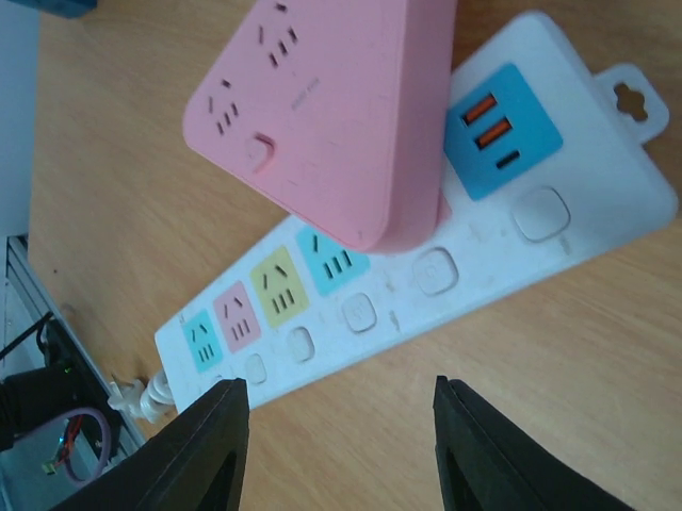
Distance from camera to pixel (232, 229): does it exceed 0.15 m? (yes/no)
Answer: yes
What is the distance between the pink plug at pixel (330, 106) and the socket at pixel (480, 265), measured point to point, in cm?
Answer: 7.5 cm
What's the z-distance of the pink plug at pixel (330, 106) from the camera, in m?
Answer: 0.145 m
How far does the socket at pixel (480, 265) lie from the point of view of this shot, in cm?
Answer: 14.5 cm
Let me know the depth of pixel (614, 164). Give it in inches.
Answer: 4.6 in
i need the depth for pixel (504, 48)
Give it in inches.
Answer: 5.3 in
